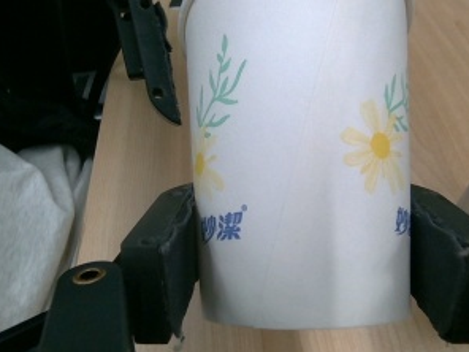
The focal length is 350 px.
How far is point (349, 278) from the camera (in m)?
0.07
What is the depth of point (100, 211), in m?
0.25
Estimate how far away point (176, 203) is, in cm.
8.5
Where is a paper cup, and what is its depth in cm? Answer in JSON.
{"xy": [298, 62], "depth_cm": 7.2}
